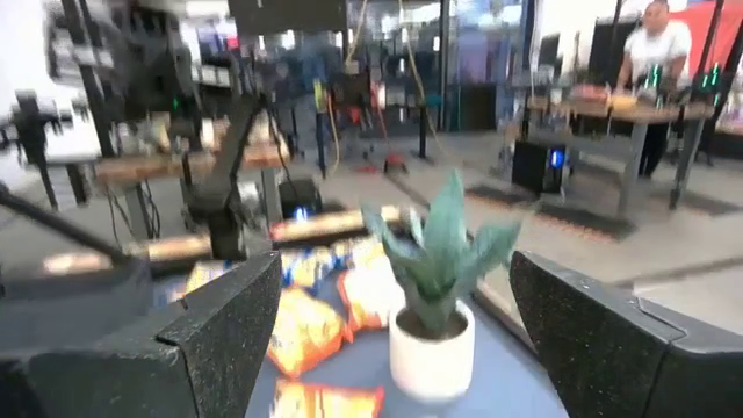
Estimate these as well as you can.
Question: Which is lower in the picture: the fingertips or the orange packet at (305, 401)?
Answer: the orange packet at (305, 401)

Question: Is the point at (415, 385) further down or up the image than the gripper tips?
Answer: down

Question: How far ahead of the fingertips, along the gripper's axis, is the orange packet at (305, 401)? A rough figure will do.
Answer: around 18 centimeters

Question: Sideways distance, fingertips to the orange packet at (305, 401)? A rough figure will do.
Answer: 7 centimeters left

